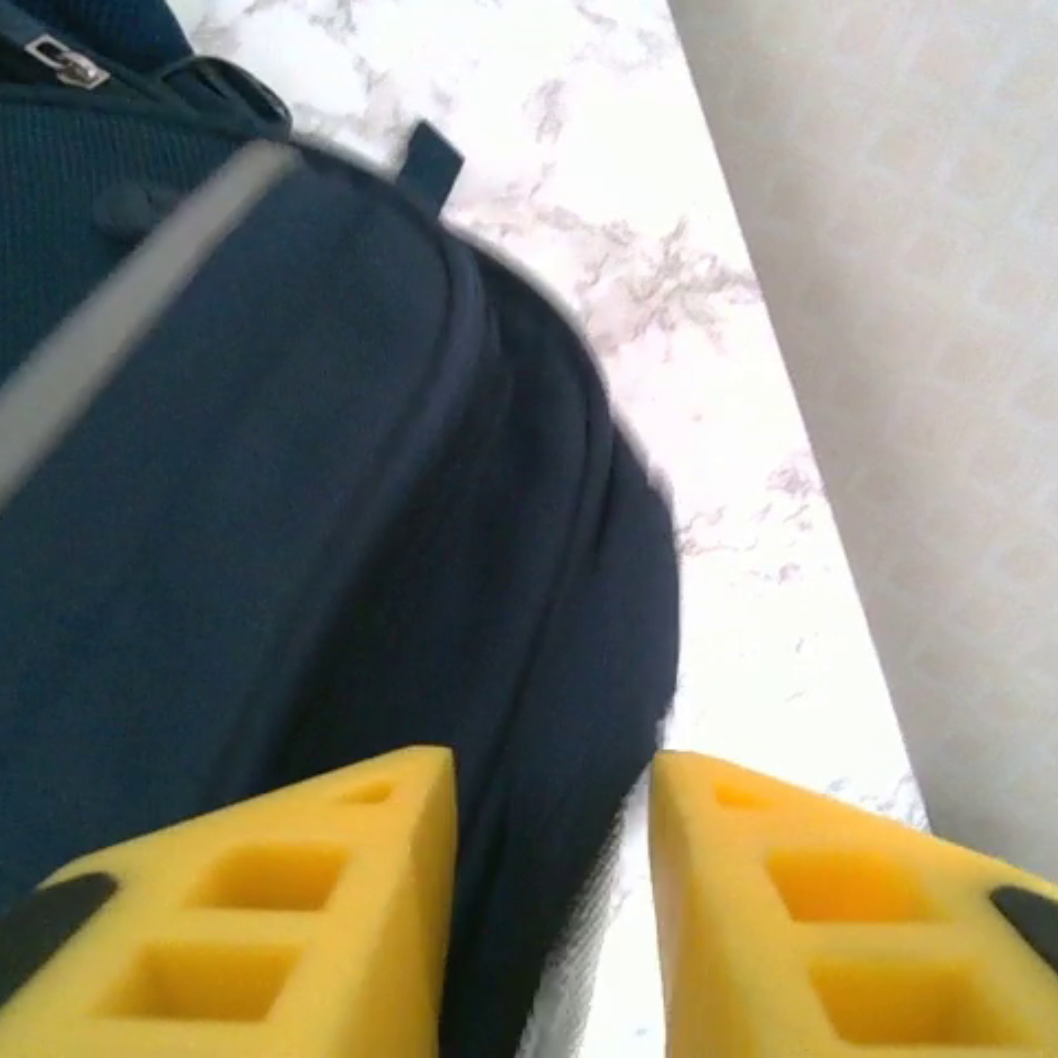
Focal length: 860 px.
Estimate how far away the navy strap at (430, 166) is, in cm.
36.0
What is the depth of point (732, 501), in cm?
47.4
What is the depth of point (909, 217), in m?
0.496
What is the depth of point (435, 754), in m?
0.087
